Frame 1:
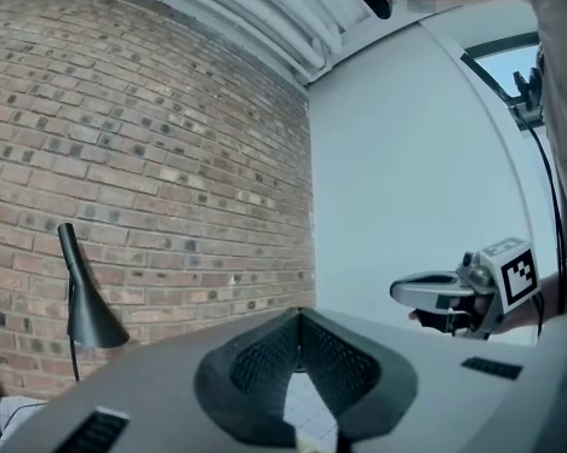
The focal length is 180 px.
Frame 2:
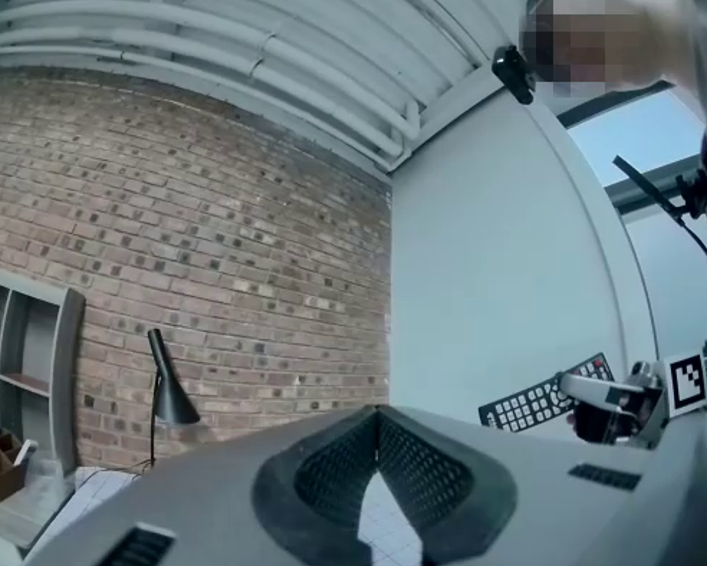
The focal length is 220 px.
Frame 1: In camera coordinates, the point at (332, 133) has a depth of 1129 millimetres.
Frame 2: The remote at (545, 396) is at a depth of 191 millimetres.
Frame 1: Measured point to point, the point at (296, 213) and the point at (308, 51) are 1090 millimetres apart.
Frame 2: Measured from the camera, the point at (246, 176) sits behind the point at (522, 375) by 401 millimetres.
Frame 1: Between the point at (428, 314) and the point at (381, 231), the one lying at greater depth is the point at (381, 231).
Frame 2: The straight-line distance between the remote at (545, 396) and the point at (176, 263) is 1104 millimetres.
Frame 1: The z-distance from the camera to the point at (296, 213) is 1027 millimetres.
